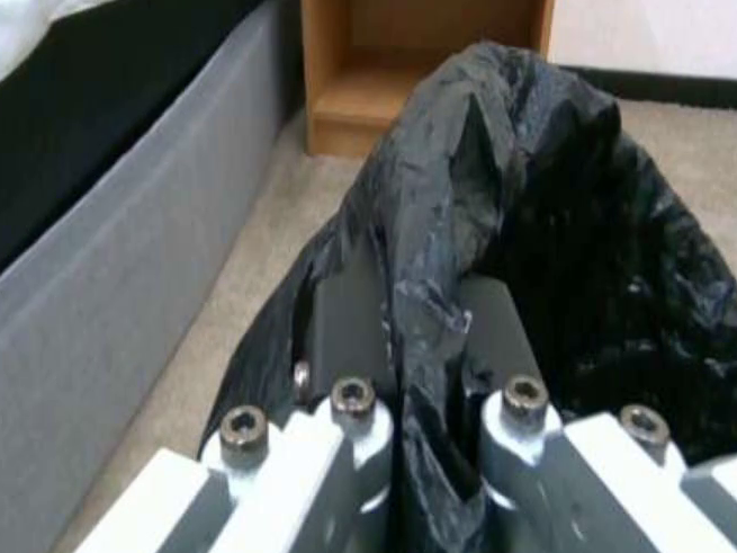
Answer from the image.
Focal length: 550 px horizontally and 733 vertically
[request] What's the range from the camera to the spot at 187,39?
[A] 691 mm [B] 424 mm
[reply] A
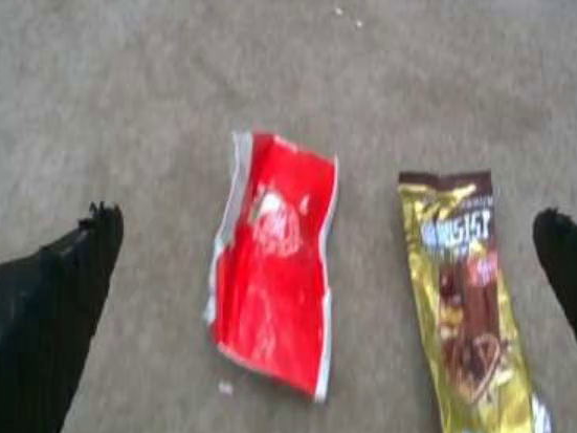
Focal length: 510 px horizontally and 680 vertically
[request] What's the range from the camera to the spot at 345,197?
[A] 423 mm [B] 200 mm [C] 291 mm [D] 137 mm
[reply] A
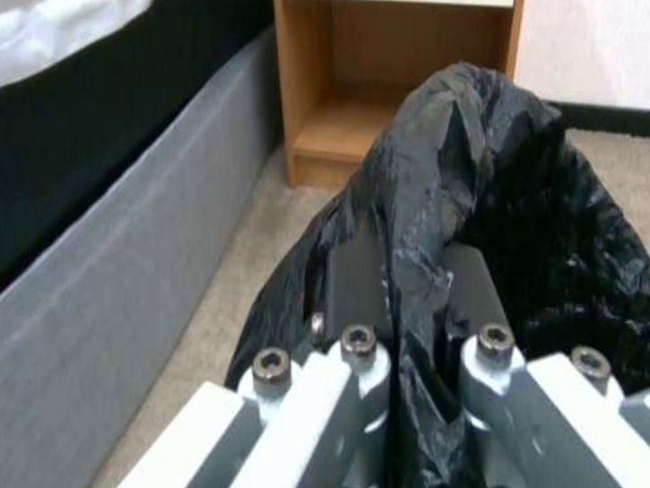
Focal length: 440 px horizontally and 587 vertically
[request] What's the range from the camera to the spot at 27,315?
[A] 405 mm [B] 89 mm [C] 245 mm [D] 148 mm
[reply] A
